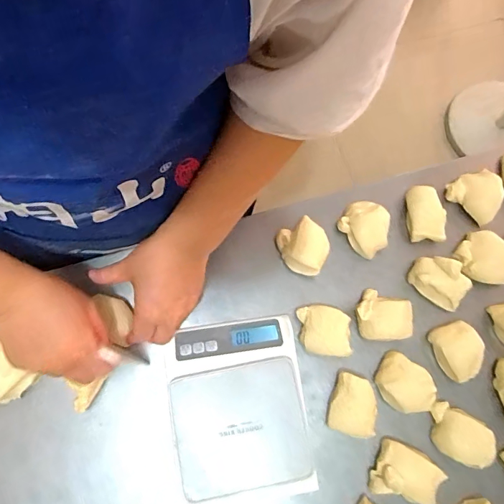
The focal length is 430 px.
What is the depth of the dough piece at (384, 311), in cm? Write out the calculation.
Opposite edges: (355, 314), (413, 314)
Actual span: about 6.7 cm
Span in pixels = 413 - 355 = 58 px
Depth = focal length * actual span / span in pixels = 430 * 6.7 / 58 = 49.7 cm
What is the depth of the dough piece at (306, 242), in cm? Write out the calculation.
Opposite edges: (285, 228), (314, 276)
Actual span: about 6.9 cm
Span in pixels = sqrt((314 - 285)^2 + (276 - 228)^2) = 56 px
Depth = focal length * actual span / span in pixels = 430 * 6.9 / 56 = 53.0 cm
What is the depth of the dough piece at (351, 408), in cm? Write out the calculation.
Opposite edges: (350, 372), (351, 436)
Actual span: about 7.1 cm
Span in pixels = sqrt((351 - 350)^2 + (436 - 372)^2) = 64 px
Depth = focal length * actual span / span in pixels = 430 * 7.1 / 64 = 47.7 cm
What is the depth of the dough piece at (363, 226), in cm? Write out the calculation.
Opposite edges: (366, 201), (366, 259)
Actual span: about 7.3 cm
Span in pixels = 259 - 201 = 58 px
Depth = focal length * actual span / span in pixels = 430 * 7.3 / 58 = 54.1 cm
